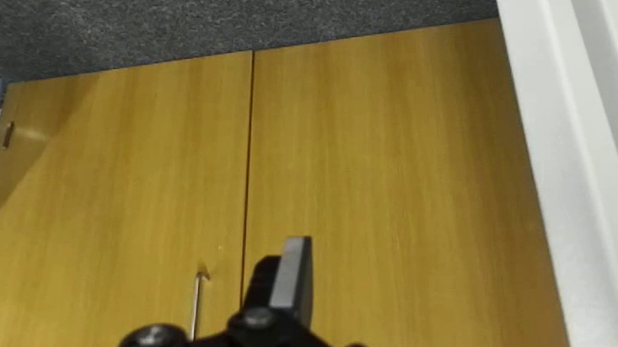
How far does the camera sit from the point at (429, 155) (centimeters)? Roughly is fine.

164 cm.

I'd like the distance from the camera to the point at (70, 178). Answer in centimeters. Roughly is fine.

188 cm.

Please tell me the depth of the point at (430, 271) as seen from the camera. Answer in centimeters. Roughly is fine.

147 cm.

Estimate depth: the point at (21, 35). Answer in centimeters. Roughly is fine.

193 cm.

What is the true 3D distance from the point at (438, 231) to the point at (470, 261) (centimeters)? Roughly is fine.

12 cm.

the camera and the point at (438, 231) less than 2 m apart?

Yes.

